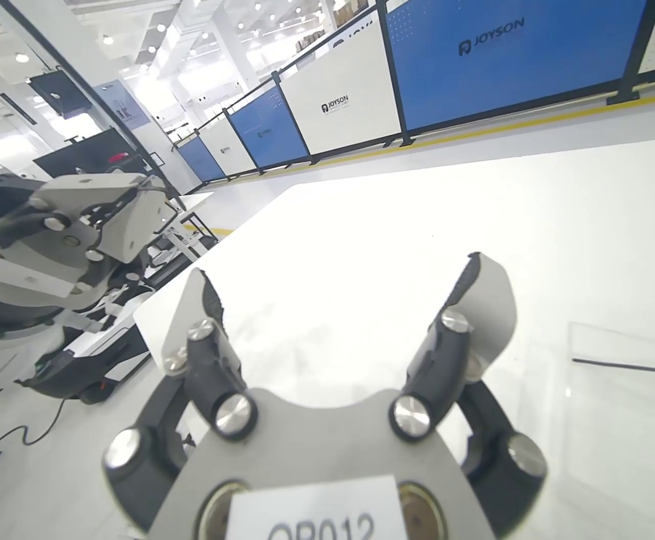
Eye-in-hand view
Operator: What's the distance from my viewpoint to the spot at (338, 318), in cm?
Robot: It's about 29.6 centimetres away.
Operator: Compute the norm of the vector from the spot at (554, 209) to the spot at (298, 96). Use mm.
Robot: Roughly 3100 millimetres.
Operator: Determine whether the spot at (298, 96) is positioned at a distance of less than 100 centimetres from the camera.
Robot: no
